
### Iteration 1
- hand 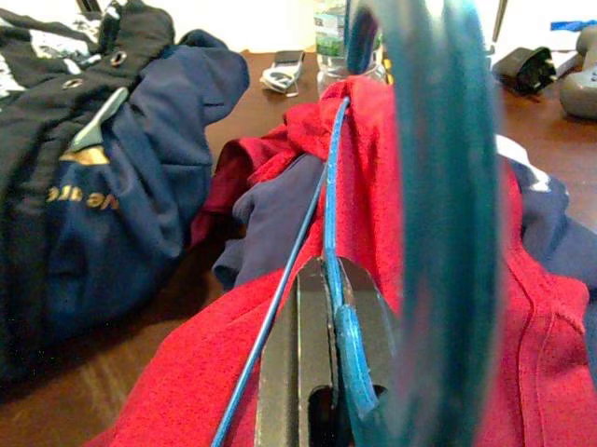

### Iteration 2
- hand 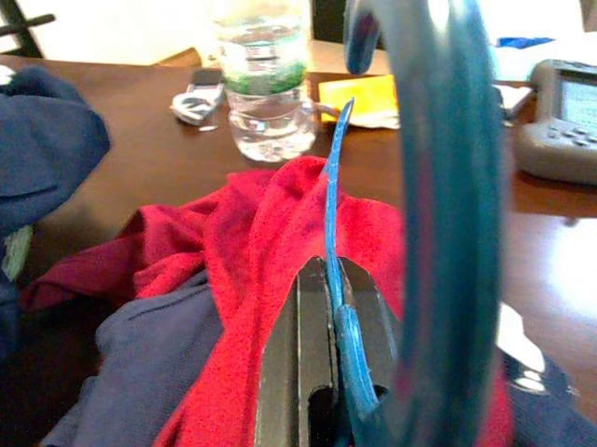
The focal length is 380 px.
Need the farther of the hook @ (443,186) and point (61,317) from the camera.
point (61,317)
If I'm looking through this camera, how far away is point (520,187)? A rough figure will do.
31 centimetres
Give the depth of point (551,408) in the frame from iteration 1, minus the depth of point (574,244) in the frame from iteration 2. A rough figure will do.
-11 centimetres
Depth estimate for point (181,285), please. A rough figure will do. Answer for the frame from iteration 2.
19 centimetres
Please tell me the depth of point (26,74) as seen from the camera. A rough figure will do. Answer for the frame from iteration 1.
24 centimetres
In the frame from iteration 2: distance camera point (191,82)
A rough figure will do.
52 centimetres
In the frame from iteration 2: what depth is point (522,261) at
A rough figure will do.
25 centimetres
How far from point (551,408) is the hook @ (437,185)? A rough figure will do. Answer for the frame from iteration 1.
14 centimetres
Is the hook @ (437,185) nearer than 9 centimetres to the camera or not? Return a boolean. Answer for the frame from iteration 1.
true
